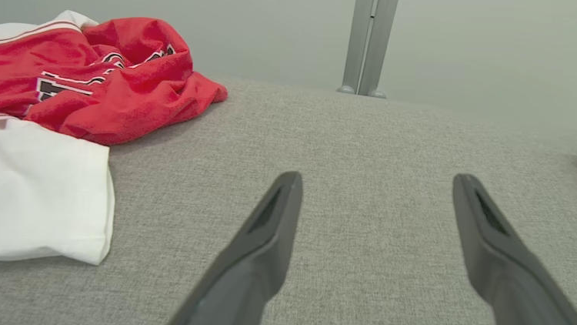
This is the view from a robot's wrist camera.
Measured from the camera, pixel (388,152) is 321 mm away.
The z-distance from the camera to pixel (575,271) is 218 mm.
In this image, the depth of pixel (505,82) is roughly 734 mm.
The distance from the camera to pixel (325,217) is 251 mm.
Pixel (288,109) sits 378 mm from the camera.
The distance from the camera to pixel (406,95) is 774 mm.
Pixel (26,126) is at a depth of 264 mm.
